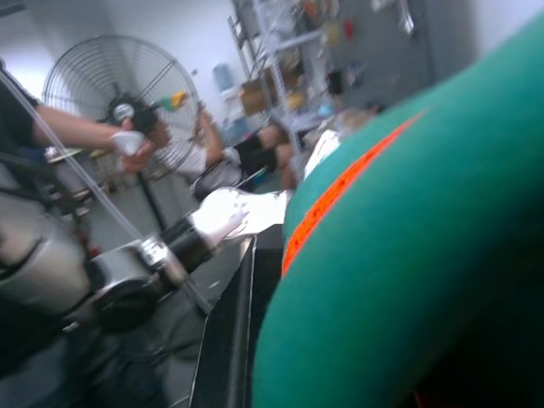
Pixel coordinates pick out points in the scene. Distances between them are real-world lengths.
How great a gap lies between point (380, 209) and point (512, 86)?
0.022 metres

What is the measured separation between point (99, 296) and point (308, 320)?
1.135ft

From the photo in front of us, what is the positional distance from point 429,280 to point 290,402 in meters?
0.026

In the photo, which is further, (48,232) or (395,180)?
(48,232)

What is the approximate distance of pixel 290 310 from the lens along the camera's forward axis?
0.055m

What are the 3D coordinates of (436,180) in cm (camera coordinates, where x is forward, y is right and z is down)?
(4.9, 2.2, -0.3)

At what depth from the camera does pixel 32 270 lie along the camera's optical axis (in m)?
0.300

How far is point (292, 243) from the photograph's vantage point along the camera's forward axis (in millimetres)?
68

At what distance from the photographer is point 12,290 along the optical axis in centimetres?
30.0

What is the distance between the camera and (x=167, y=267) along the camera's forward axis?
1.281ft

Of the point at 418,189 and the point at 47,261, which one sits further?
the point at 47,261

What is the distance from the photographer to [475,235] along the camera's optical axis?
4.7 cm

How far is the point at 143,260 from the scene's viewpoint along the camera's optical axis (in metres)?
0.384

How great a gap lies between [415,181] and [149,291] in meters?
0.364

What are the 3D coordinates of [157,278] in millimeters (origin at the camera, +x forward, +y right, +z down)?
(383, -119, 78)

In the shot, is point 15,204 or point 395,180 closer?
point 395,180

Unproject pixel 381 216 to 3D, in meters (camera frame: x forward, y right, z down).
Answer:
(0.050, 0.015, 0.002)

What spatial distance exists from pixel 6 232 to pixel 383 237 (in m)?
0.325

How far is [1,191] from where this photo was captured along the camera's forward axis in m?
0.294

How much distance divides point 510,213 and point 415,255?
0.014 m

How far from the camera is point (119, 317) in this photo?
35.9cm
